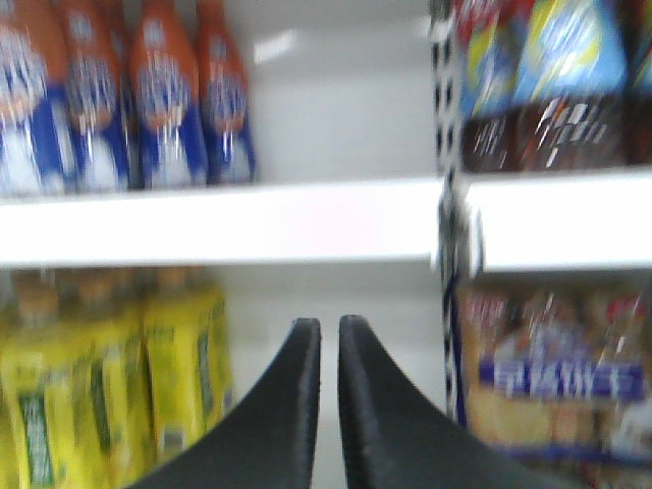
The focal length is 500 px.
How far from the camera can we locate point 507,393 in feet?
1.553

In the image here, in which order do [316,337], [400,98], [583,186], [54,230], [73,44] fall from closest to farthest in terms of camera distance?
[316,337] → [583,186] → [54,230] → [73,44] → [400,98]

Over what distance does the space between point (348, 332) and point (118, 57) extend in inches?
17.87

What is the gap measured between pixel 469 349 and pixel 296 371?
44.5cm

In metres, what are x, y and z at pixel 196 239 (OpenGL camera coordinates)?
(-0.061, -0.006, -0.238)

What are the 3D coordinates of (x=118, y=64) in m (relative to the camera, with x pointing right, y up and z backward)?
(-0.191, 0.151, -0.472)

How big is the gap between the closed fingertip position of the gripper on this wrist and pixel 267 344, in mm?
524

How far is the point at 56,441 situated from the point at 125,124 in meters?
0.275

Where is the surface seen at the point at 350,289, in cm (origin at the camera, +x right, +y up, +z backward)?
(3.1, -7.5, -60.0)

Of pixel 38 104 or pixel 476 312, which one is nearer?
pixel 38 104

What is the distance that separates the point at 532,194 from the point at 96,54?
0.396m

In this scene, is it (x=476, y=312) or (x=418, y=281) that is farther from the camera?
(x=418, y=281)

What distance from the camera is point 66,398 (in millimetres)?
413

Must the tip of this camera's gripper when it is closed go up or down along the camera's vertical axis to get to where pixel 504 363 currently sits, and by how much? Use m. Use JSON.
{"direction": "down", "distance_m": 0.099}

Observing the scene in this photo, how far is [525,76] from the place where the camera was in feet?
0.975

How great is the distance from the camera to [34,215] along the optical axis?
26.1 cm

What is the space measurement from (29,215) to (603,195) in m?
0.268

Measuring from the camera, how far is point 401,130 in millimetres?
558

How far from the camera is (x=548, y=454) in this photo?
0.460m

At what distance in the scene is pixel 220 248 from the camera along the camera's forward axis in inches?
9.24

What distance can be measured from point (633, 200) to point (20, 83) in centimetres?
38.6

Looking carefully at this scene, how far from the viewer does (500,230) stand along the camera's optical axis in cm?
20.0

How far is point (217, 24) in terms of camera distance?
0.514 metres

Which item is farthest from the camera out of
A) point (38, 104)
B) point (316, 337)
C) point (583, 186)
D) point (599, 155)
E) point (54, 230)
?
point (38, 104)

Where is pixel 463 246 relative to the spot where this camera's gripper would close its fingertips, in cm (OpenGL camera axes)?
(5.8, 2.2, -9.2)

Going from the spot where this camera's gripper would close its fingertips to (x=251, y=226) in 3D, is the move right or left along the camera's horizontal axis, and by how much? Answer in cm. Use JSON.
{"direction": "left", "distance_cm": 3.4}
